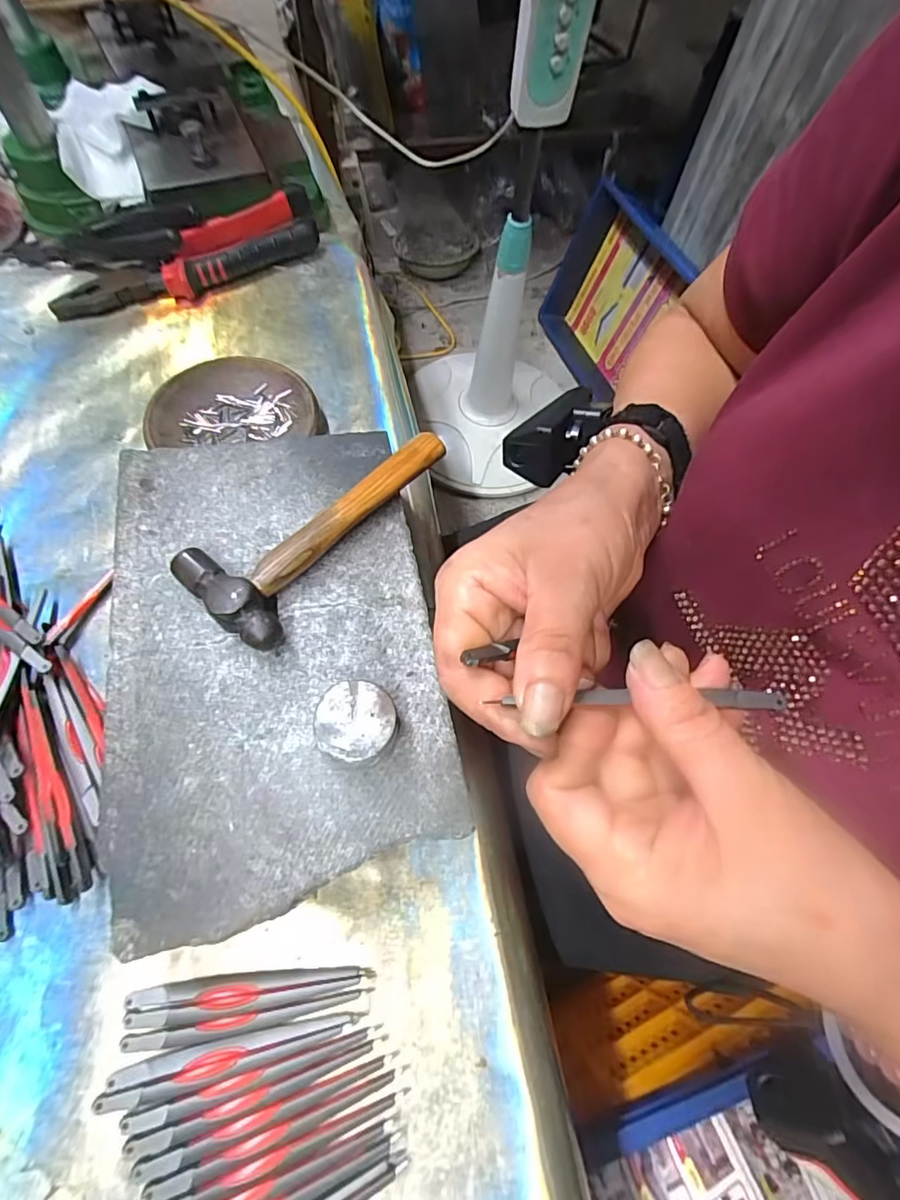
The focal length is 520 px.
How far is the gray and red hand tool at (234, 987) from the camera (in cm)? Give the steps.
Edges: (124, 1002), (374, 975)
True span across the line of sight ≈ 11.5 cm
Span in the image = √((374 − 124)² + (1002 − 975)²) = 251 px
Distance = focal length × true span ÷ span in the image = 520 × 11.5 ÷ 251 = 23.8 cm
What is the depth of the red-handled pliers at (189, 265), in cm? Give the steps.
Edges: (49, 303), (319, 236)
True span across the line of sight ≈ 23.0 cm
Span in the image = √((319 − 49)² + (303 − 236)²) = 278 px
Distance = focal length × true span ÷ span in the image = 520 × 23.0 ÷ 278 = 43.0 cm
